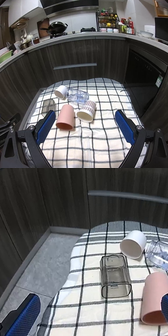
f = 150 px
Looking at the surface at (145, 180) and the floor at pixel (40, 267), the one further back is the floor at pixel (40, 267).
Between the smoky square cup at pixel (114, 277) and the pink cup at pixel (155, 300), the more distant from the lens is the smoky square cup.
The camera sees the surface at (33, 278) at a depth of one hundred three centimetres.
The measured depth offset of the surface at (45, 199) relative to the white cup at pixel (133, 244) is seventy-four centimetres.
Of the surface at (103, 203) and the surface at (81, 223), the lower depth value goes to the surface at (103, 203).
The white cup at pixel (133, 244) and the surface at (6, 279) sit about eighty-four centimetres from each other.
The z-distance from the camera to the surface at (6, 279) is eighty-seven centimetres.
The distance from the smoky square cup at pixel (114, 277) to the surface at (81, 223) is eighty-seven centimetres.
